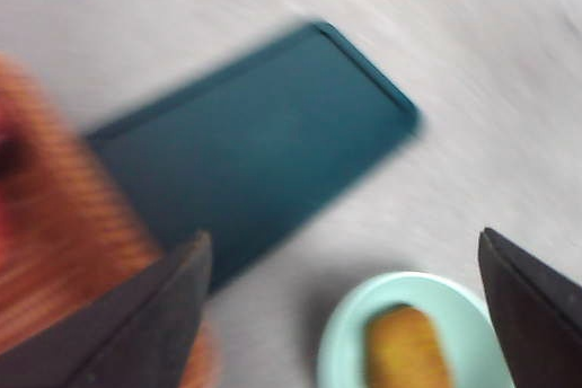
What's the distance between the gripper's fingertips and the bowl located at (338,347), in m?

The straight-line distance between the gripper tips and the bowl located at (338,347) is 0.259 meters.

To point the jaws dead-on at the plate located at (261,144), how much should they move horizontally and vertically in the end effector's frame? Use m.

The sideways and vertical offset from the gripper's axis to the plate located at (261,144) is 0.072 meters left and 0.095 meters down.

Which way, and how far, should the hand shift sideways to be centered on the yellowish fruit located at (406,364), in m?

The sideways correction needed to align the end effector with the yellowish fruit located at (406,364) is 0.036 meters right.

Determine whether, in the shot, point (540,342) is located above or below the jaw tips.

In the shot, point (540,342) is below the jaw tips.

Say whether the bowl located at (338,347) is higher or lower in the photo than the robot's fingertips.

In the photo, the bowl located at (338,347) appears lower than the robot's fingertips.

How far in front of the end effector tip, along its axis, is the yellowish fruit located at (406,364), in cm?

To be level with the yellowish fruit located at (406,364), the gripper must still advance 13.9 centimeters.

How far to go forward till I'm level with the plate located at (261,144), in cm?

The approach depth from the fingertips to the plate located at (261,144) is about 28.5 centimeters.

